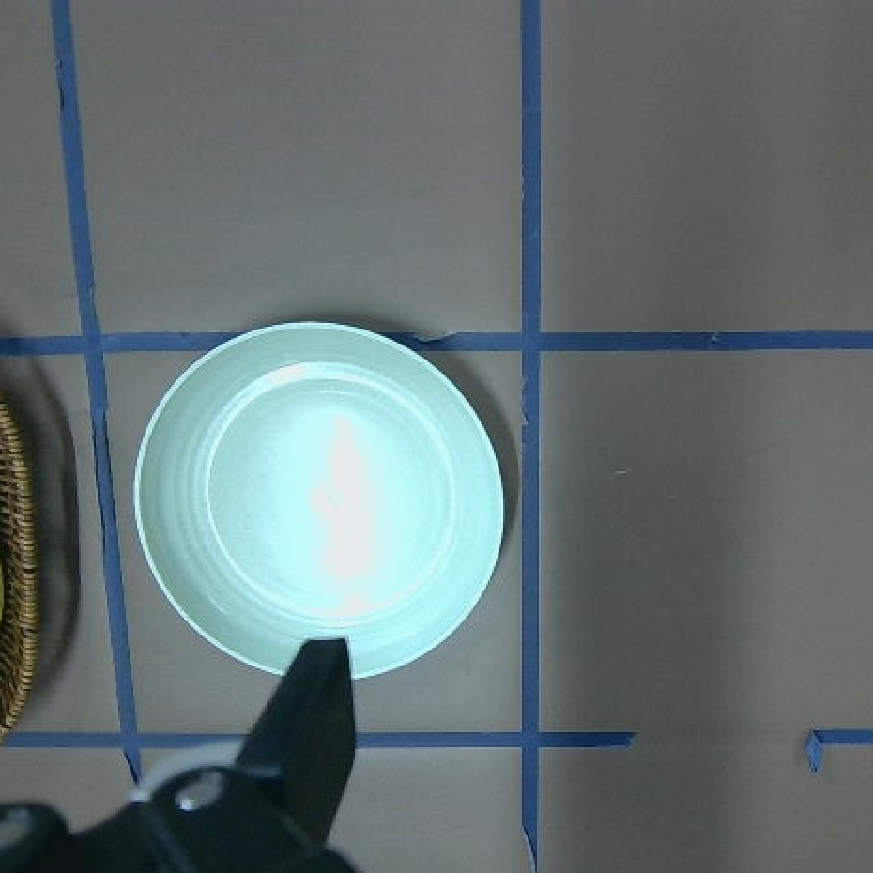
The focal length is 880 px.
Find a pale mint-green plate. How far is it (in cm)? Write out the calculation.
Position in the image: (320, 483)
Edge pixels: (136, 500), (502, 500)
Size in pixels = 502 - 136 = 366 px
True size ≈ 19.4 cm
Depth = focal length × true size / size in pixels = 880 × 19.4 / 366 = 46.6 cm
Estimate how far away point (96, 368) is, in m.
0.474
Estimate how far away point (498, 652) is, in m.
0.508
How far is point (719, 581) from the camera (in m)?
0.500
